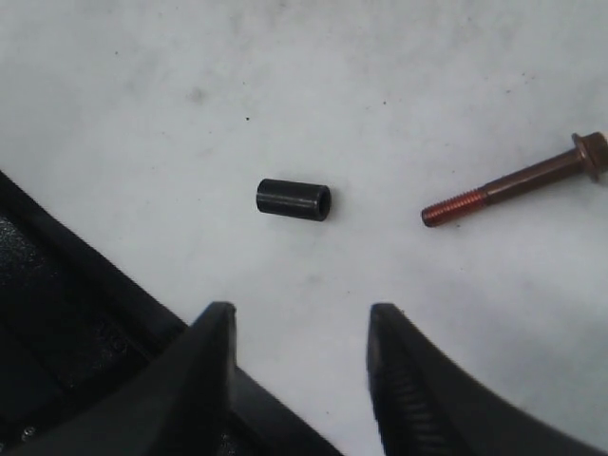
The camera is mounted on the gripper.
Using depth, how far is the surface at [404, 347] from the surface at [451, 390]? Around 0.6 inches
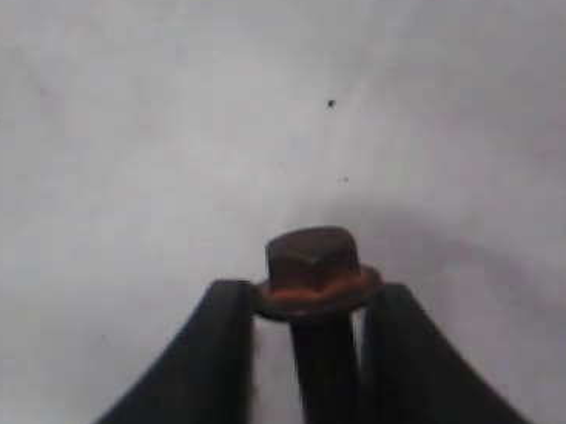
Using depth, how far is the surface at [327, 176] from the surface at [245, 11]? Around 1.4 inches
